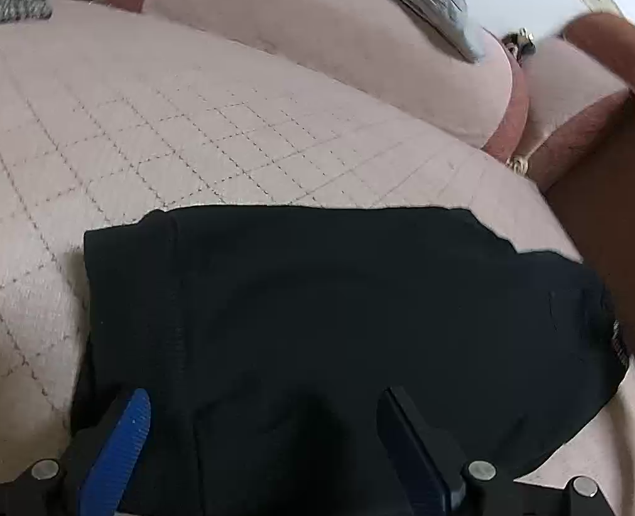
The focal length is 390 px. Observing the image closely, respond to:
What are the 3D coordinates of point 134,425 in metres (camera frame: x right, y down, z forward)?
(-0.049, 0.046, 0.090)

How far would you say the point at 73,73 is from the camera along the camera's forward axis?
236 mm

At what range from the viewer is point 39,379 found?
0.342ft

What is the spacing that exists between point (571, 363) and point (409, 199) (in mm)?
204

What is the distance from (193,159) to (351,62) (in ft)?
1.352

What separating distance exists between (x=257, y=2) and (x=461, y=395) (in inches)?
20.92

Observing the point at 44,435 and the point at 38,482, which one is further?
the point at 44,435

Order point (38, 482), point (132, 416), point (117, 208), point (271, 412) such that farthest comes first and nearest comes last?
point (117, 208) → point (271, 412) → point (132, 416) → point (38, 482)

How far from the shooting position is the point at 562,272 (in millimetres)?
354

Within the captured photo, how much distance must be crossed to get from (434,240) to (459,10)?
17.37 inches

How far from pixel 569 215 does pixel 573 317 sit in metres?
0.535

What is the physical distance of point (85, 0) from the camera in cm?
36.5

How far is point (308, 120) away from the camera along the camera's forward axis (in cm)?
34.5

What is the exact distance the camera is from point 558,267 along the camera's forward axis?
0.357m

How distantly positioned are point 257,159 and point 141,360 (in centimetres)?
17.7

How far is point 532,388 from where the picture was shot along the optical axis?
22.6 cm

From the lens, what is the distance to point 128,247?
0.145 metres

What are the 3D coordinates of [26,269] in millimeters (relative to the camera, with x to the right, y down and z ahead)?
(-120, 3, 127)

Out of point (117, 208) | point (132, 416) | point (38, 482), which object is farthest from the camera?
point (117, 208)

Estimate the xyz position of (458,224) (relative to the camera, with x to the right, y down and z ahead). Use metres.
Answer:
(0.122, -0.030, 0.318)

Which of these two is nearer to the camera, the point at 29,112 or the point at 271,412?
the point at 271,412

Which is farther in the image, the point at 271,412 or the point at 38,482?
the point at 271,412

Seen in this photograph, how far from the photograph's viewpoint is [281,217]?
0.209 meters
